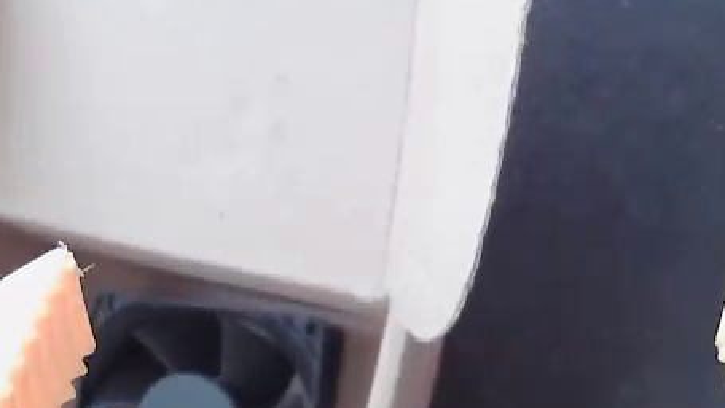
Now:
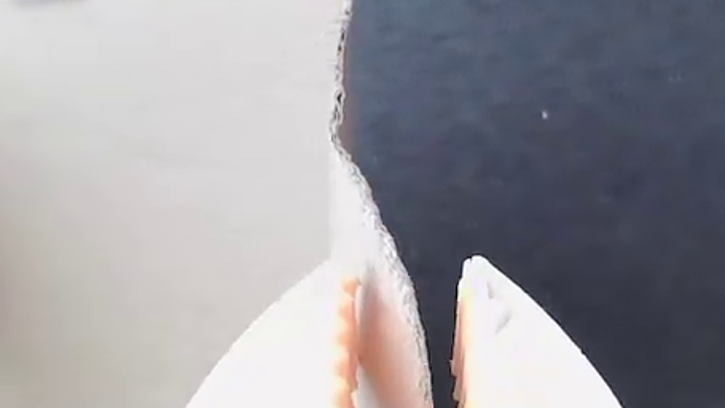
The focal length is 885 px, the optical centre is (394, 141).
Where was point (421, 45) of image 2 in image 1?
out of view
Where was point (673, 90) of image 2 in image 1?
[624, 15]
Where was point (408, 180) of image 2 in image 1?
hidden
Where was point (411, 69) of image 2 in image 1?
out of view
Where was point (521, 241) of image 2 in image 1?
hidden
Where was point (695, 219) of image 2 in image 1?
[642, 115]
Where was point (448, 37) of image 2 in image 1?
out of view
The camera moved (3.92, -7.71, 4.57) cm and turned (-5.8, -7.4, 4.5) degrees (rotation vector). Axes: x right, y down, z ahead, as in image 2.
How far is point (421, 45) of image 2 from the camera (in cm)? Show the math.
Same point in image 1: out of view, so can't triangulate
Depth by eye ≈ 30.8 cm
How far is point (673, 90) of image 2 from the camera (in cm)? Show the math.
Same point in image 1: (624, 15)
Lens distortion: too large to triangulate
Depth by eye ≈ 27.6 cm
